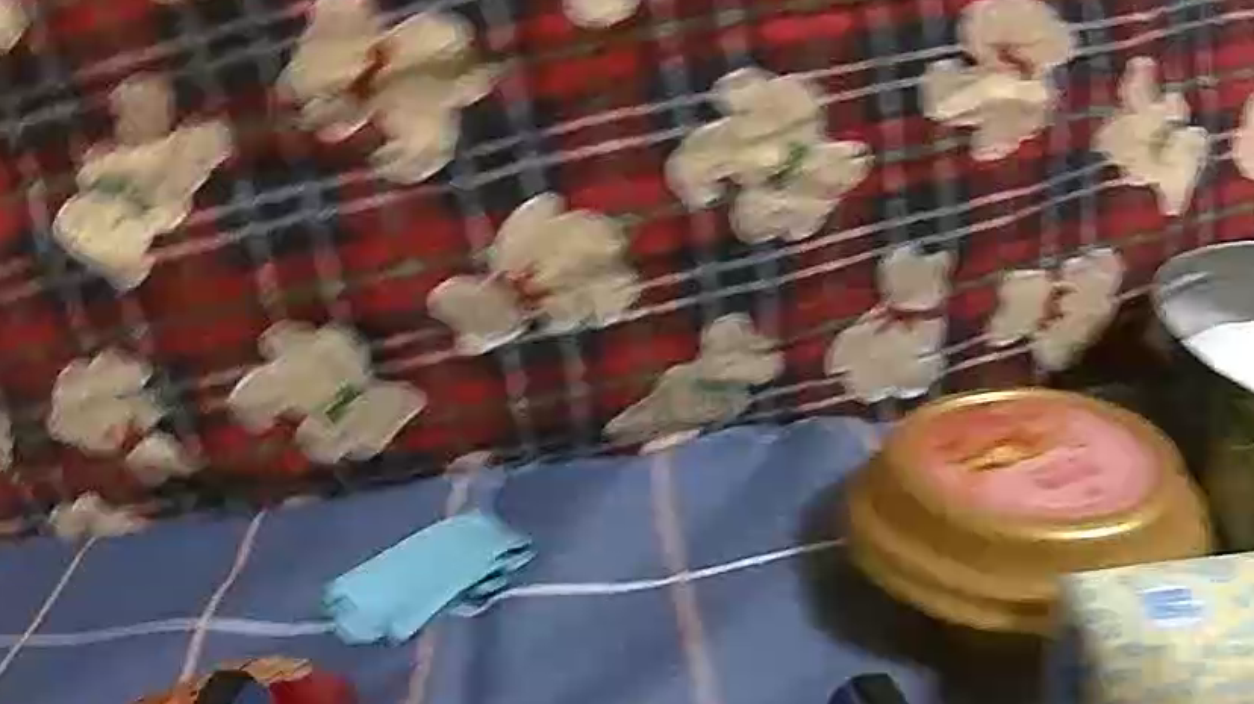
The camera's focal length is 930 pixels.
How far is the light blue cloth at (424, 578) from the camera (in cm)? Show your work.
True span ≈ 7.4 cm
Opposite edges: (334, 623), (519, 533)
Span in the image = sqrt((519 - 334)^2 + (623 - 533)^2) = 206 px
Depth = focal length * true span / span in the image = 930 * 7.4 / 206 = 33.4 cm
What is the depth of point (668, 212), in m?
0.35
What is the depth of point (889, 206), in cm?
35.8
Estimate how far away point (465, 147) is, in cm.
33.3
